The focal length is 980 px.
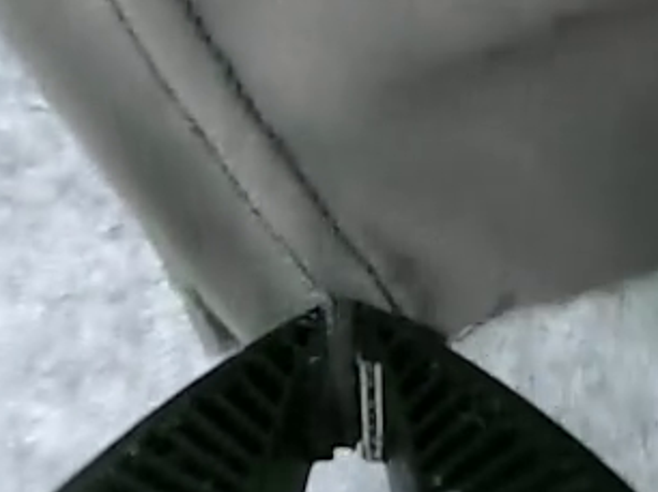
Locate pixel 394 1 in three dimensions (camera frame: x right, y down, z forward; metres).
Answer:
(0.008, -0.028, 0.111)

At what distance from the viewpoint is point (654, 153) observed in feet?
0.379

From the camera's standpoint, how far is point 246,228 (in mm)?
126

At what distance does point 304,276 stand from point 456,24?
0.038 m

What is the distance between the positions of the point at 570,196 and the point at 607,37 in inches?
0.80

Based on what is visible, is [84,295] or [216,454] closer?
[216,454]

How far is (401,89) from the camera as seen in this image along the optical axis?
0.378 feet

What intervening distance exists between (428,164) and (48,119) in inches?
1.94

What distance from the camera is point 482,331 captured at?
0.135 metres

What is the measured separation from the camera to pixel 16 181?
0.132 metres

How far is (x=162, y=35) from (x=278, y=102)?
0.016 metres

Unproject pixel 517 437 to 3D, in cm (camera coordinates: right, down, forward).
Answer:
(1.9, 2.0, 10.1)

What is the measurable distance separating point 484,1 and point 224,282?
0.163 ft

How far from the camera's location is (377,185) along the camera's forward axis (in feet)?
0.399

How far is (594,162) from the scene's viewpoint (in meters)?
0.117

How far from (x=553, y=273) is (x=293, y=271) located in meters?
0.034

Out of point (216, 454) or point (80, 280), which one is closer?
point (216, 454)

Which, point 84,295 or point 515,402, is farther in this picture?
point 84,295

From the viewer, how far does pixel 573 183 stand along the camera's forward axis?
11.8cm

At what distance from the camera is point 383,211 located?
4.86 inches

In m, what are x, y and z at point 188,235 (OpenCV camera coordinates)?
(-0.018, -0.001, 0.128)
